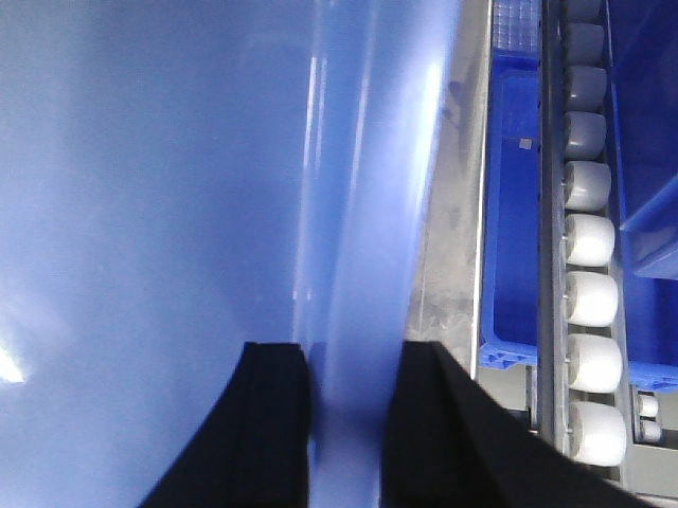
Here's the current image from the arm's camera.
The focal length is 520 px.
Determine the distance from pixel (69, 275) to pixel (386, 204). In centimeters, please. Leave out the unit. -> 16.7
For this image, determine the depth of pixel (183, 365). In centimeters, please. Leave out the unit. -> 20.3
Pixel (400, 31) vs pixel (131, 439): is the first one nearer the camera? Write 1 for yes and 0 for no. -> 1
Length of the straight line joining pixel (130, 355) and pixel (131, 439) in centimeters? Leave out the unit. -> 3.1
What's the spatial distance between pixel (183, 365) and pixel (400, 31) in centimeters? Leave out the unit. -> 15.6
